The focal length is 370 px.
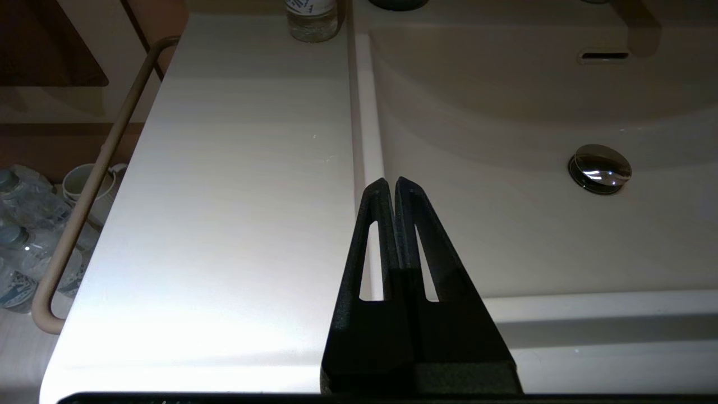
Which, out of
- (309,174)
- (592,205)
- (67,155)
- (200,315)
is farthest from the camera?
(67,155)

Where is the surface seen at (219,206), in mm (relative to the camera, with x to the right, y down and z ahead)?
(-122, -1, 317)

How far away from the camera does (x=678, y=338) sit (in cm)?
25.1

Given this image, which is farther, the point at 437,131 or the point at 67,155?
the point at 67,155

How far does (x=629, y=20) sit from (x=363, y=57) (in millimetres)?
335

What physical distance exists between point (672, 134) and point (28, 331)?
1100 mm

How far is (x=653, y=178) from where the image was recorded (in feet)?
1.466

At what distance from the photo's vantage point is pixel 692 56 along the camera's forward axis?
1.466ft

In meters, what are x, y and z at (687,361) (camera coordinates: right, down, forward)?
(0.234, 0.109, 0.252)

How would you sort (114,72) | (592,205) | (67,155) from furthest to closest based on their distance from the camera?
1. (67,155)
2. (114,72)
3. (592,205)

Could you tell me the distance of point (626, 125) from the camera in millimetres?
490

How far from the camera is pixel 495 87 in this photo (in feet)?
1.507

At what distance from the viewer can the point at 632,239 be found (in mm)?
395

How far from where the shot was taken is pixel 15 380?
2.050 feet

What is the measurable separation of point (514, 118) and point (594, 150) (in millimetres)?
108

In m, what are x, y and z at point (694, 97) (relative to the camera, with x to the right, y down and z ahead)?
(0.452, -0.149, 0.478)

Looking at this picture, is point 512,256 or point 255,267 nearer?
point 255,267

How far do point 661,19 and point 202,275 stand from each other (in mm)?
586

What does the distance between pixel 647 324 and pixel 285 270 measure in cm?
25.3

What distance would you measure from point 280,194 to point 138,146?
15.2cm

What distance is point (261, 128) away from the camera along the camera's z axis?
37.6cm

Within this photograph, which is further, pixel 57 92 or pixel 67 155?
pixel 67 155

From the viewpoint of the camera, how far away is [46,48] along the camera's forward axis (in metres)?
0.483
